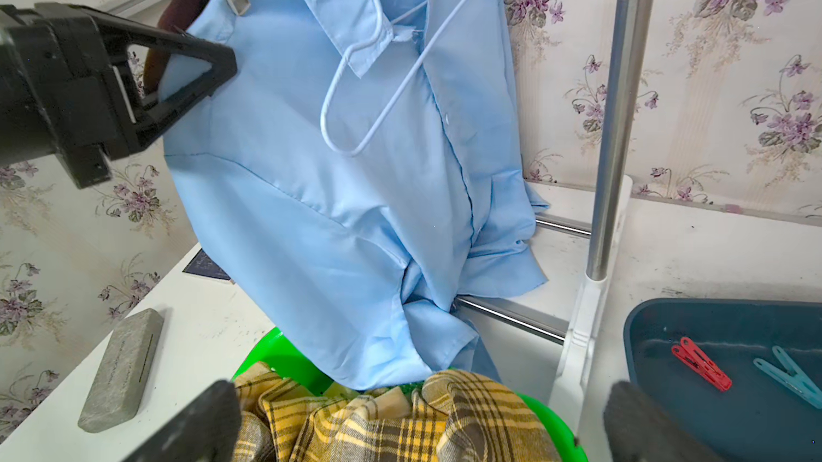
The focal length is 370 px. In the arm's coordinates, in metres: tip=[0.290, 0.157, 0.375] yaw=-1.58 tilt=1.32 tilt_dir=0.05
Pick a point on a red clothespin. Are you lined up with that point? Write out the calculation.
Red clothespin: at (688, 353)
Where the gripper would land if lowered straight down: below the picture
Error right in the picture ≈ 0.224 m
Error up in the picture ≈ 0.160 m
Picture right, in the arm's axes = (cos(yaw), sin(yaw)) = (cos(-1.58), sin(-1.58)) = (-0.009, -1.000)
Picture up, in the arm's axes = (-sin(yaw), cos(yaw)) = (1.000, -0.009)
Move = error right × picture right + error up × picture up = 0.224 × (-0.009, -1.000) + 0.160 × (1.000, -0.009) = (0.158, -0.225) m
Goal = tip + move = (0.290, 0.157) + (0.158, -0.225) = (0.448, -0.068) m
Length of the move = √(0.158² + (-0.225)²) = 0.275 m
Lined up (within 0.02 m)? 0.275 ≥ 0.02, so no
